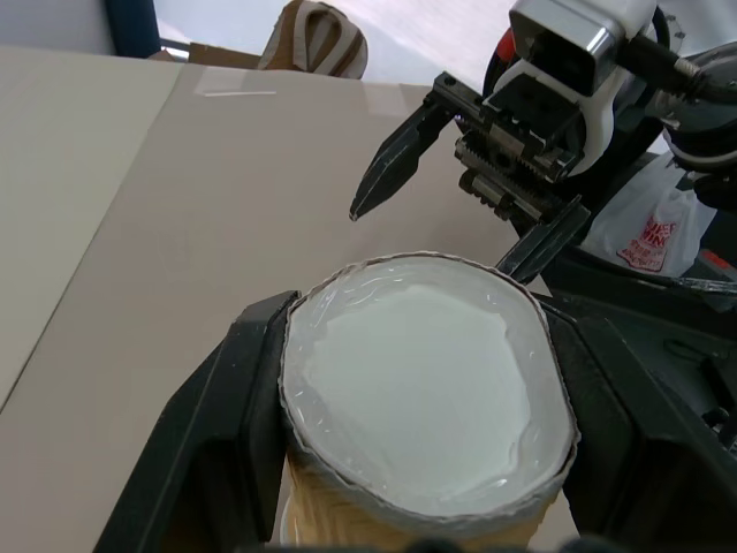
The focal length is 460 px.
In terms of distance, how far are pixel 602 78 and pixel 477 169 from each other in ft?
0.219

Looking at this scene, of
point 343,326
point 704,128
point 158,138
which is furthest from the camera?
point 158,138

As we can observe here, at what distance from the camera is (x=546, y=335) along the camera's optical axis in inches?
3.09

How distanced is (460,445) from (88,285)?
1.048 ft

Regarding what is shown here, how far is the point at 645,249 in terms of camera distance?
100.0 cm

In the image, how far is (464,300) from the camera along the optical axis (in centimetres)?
8.8

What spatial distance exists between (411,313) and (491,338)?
0.049 feet

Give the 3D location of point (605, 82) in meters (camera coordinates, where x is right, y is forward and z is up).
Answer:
(0.094, 0.180, 0.078)

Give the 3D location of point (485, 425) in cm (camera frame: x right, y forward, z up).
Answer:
(1.8, 7.0, -2.3)

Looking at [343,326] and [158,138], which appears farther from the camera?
[158,138]

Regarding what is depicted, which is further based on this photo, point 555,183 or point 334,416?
point 555,183

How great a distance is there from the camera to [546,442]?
0.066 m

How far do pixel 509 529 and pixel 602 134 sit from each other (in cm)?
18.4

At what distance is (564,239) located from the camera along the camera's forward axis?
0.190 metres

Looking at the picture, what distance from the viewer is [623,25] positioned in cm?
15.8

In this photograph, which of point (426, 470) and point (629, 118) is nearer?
point (426, 470)

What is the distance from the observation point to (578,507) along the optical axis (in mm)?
68

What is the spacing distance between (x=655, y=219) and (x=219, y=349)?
1.113m

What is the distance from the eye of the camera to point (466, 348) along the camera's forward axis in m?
0.080

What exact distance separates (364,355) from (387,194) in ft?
0.454

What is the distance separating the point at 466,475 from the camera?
0.065m

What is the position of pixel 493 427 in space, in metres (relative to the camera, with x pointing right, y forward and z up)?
(0.019, 0.069, -0.023)

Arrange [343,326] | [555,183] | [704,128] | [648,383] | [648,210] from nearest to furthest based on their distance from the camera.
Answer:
[648,383], [343,326], [555,183], [704,128], [648,210]
